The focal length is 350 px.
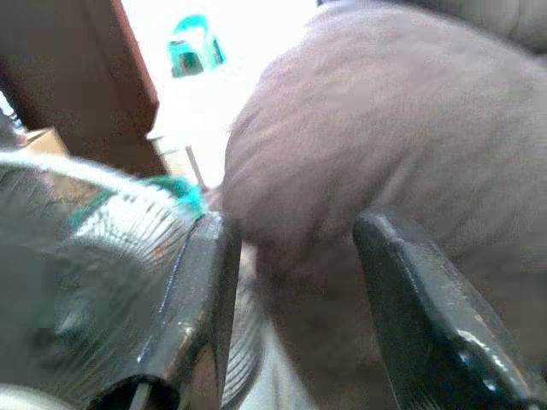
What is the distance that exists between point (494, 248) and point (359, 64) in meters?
0.119

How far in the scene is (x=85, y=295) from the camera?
0.296 meters

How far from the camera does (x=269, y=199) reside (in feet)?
0.543

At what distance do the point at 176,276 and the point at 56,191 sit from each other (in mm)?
219

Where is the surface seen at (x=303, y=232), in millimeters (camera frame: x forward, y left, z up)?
(167, -13, -14)

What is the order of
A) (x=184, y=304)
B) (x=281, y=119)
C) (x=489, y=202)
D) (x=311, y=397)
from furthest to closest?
(x=311, y=397) → (x=281, y=119) → (x=489, y=202) → (x=184, y=304)

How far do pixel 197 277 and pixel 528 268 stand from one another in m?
0.156

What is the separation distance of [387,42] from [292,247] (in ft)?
0.492

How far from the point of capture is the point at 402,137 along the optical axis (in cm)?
15.3

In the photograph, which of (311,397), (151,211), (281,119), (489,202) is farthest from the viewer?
(311,397)

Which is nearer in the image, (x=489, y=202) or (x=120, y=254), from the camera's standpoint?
(x=489, y=202)

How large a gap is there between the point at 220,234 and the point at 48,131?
89.1 cm

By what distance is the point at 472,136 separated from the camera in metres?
0.151

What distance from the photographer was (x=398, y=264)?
2.83 inches

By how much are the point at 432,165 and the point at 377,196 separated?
0.027m

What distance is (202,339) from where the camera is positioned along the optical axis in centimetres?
5.7

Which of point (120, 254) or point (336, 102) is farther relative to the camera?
point (120, 254)

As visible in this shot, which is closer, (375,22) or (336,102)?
(336,102)

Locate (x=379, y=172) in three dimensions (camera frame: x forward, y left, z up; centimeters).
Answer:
(15.2, -4.6, 1.4)

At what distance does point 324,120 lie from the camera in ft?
0.545

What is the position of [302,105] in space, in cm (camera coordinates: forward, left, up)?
(18.0, -1.4, 5.1)

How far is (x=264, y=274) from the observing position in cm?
21.5

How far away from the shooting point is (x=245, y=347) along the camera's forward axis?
32.3 centimetres
